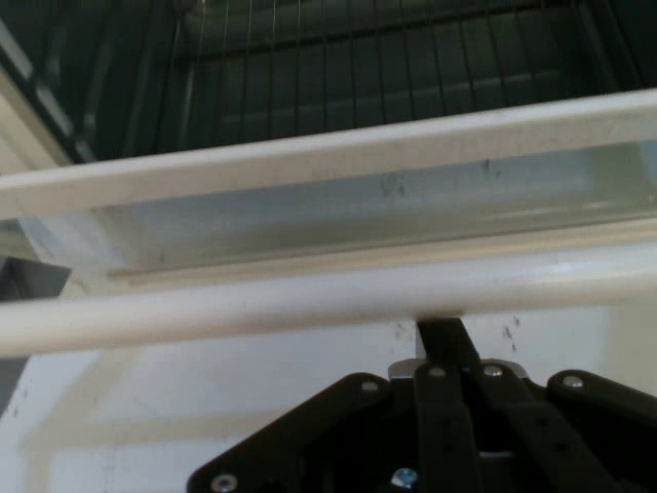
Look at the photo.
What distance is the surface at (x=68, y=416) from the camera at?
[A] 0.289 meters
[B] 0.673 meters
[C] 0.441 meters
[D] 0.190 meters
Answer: [C]
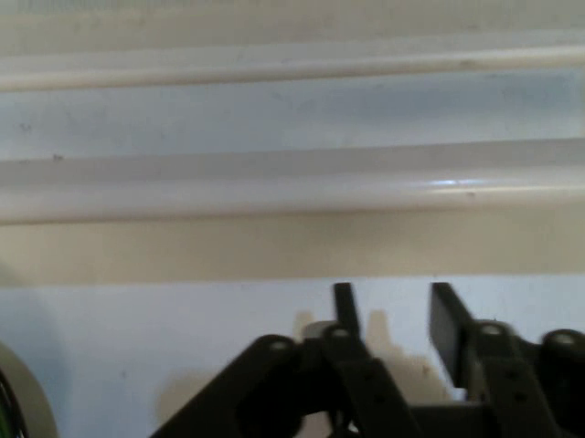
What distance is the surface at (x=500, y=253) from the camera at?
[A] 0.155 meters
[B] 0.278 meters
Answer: [B]
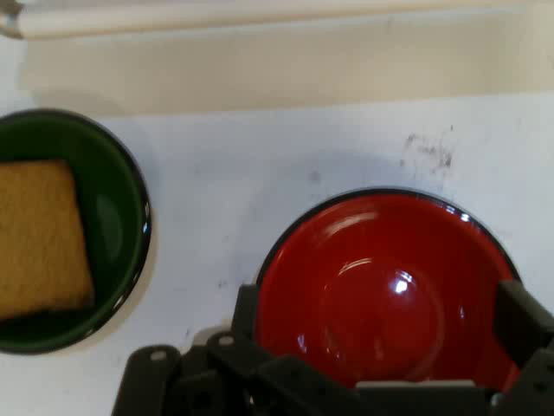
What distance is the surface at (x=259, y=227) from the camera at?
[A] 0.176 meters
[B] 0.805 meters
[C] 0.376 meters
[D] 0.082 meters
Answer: [C]
